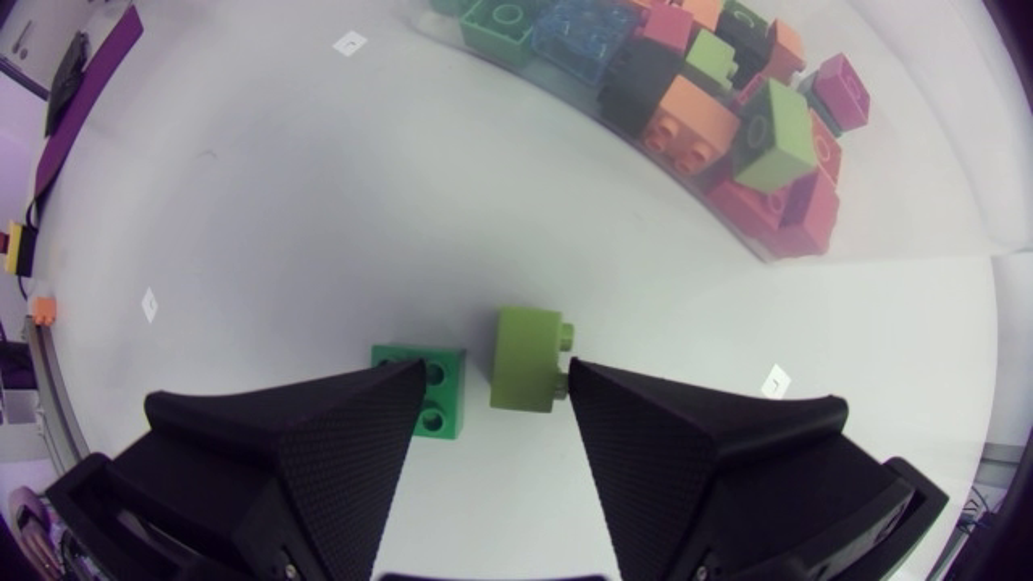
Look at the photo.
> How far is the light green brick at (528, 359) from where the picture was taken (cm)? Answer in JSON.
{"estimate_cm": 11.2}
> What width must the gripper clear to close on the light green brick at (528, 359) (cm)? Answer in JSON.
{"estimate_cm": 2.1}
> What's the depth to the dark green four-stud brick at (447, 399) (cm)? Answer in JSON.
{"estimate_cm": 11.6}
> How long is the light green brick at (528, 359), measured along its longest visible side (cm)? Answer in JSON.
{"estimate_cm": 3.3}
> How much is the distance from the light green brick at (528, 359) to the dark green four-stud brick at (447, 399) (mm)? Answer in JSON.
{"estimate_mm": 31}
